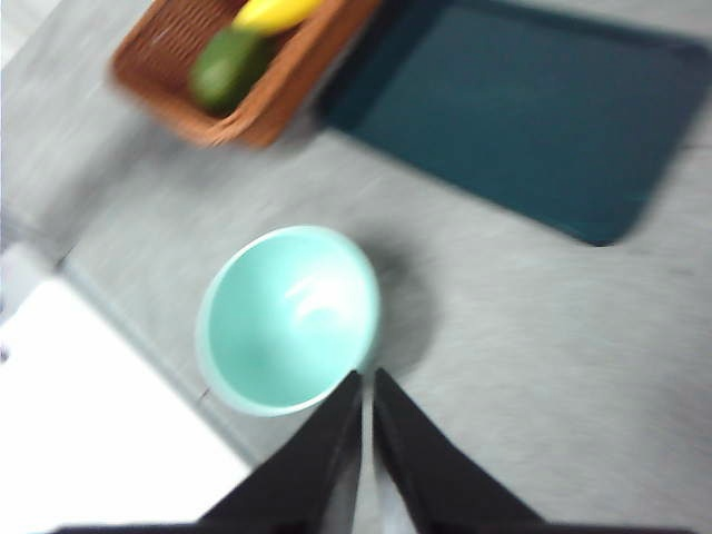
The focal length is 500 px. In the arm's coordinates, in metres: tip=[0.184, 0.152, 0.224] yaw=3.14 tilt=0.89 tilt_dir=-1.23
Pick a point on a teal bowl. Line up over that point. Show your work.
Teal bowl: pixel (288, 318)
Spot straight below the gripper: (495, 457)
Gap right in the picture ≈ -0.138 m
Gap up in the picture ≈ 0.099 m
Picture right, in the arm's axes = (cos(yaw), sin(yaw)) = (cos(3.14), sin(3.14)) = (-1.000, 0.002)
Picture up, in the arm's axes = (-sin(yaw), cos(yaw)) = (-0.002, -1.000)
Move = gap right × picture right + gap up × picture up = -0.138 × (-1.000, 0.002) + 0.099 × (-0.002, -1.000) = (0.138, -0.099) m
Goal = tip + move = (0.184, 0.152) + (0.138, -0.099) = (0.322, 0.053) m
Distance to move = √(0.138² + (-0.099)²) = 0.170 m
Lined up before moving (within 0.02 m)? 0.170 ≥ 0.02, so no
